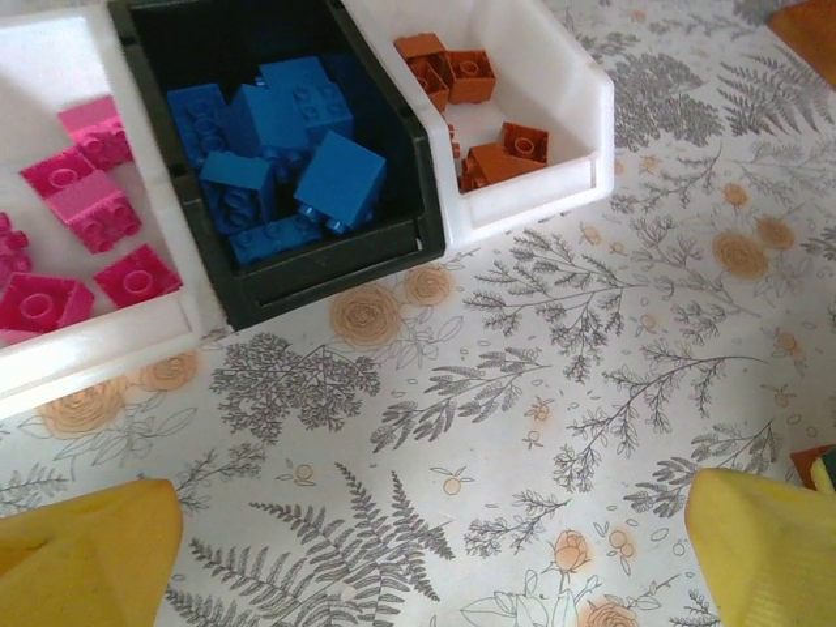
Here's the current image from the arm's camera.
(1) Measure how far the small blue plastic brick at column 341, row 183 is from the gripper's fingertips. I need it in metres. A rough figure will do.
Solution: roughly 0.19 metres
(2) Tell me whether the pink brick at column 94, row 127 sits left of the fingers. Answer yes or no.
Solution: yes
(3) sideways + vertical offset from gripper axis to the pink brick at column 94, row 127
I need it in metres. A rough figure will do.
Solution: 0.19 metres to the left / 0.04 metres up
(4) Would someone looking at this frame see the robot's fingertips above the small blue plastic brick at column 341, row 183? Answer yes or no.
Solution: no
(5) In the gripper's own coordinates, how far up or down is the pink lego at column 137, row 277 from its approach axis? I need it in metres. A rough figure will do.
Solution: 0.02 metres down
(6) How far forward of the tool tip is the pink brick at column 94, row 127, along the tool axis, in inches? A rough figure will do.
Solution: roughly 9 inches
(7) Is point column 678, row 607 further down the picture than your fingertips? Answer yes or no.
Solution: yes
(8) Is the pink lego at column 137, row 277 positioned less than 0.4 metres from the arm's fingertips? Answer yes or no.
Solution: yes
